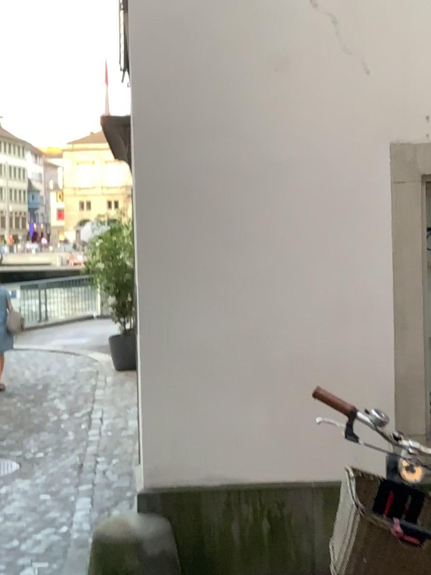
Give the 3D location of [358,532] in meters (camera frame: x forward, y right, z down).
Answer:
(2.09, 0.38, 0.65)

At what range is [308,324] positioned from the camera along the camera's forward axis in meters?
3.64

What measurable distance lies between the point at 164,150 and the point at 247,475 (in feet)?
5.16

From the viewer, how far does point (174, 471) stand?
12.1 ft

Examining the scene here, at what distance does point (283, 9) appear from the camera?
3.53 meters

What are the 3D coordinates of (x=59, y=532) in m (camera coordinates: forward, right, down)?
(4.74, -0.92, 1.46)

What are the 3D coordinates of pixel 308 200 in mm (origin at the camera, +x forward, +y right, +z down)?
(3588, 435, -404)

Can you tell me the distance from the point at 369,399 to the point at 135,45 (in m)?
2.00

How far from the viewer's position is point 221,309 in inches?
143

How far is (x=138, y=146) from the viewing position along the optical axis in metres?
3.58

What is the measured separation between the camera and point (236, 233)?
3.61 m

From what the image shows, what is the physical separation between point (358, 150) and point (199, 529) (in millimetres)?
1917

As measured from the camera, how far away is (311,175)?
3.58m

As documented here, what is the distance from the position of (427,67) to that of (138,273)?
1668 millimetres

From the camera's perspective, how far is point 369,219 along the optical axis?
361 cm

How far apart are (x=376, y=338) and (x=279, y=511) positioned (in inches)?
36.5

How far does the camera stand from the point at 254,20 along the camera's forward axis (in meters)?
3.53
